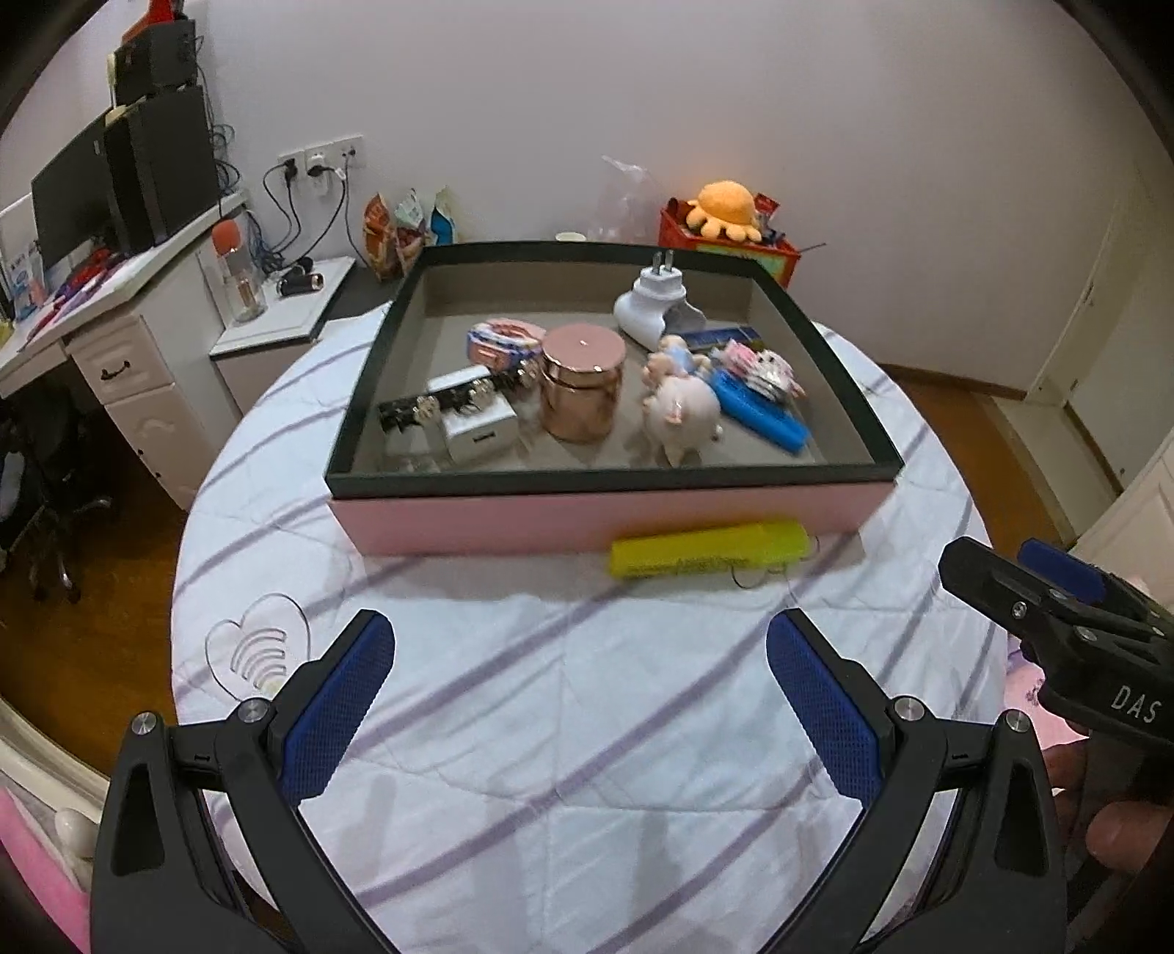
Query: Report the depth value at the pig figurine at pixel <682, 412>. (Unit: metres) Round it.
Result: I'd say 0.22 m.
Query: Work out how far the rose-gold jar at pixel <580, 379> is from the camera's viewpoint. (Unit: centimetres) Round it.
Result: Looks like 23 cm.
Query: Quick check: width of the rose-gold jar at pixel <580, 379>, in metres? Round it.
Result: About 0.04 m, judging by the image.
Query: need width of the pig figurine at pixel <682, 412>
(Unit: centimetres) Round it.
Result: The pig figurine at pixel <682, 412>: about 4 cm.
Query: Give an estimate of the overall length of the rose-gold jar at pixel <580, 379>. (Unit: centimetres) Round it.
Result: It's about 7 cm long.
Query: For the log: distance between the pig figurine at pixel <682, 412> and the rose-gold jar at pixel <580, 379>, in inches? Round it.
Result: The distance is about 2 in.
